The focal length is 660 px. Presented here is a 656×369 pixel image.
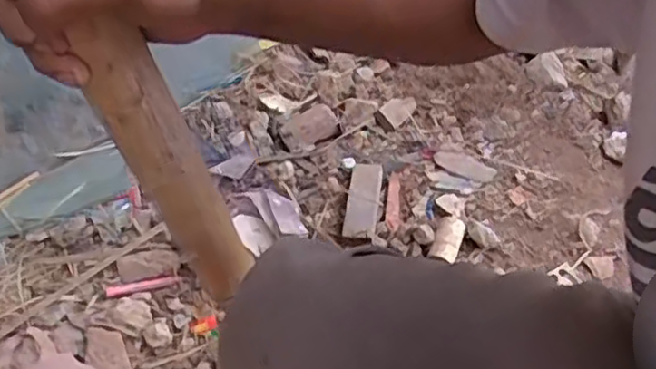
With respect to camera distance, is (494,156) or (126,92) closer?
(126,92)

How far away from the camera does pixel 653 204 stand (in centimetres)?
34.3

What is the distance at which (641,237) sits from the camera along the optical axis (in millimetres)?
352

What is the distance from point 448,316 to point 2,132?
906 mm

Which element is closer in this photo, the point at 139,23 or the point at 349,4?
the point at 139,23

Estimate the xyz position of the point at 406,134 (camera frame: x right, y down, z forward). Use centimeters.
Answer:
(12.9, -8.2, 108.3)

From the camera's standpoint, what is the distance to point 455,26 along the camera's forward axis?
43.3 cm

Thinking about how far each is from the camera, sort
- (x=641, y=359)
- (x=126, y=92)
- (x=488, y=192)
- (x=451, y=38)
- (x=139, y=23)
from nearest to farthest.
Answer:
(x=139, y=23)
(x=126, y=92)
(x=641, y=359)
(x=451, y=38)
(x=488, y=192)

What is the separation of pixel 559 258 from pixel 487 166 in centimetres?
19.1

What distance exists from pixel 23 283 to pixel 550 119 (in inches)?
33.25

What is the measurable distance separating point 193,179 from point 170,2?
0.13 meters

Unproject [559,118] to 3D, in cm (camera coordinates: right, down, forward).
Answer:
(39.1, -11.2, 109.7)

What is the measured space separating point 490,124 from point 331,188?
1.007 feet

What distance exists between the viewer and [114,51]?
12.59 inches

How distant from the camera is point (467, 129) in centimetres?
110.4

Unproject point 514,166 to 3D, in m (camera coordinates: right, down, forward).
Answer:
(0.298, -0.029, 1.039)

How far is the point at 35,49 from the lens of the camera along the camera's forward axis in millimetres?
304

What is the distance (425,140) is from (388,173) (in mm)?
103

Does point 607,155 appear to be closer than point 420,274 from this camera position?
No

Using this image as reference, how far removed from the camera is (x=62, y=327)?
0.86 metres

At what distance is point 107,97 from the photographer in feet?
1.12

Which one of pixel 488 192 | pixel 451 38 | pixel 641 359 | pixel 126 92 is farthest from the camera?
pixel 488 192

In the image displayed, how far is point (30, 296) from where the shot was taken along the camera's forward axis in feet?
2.93
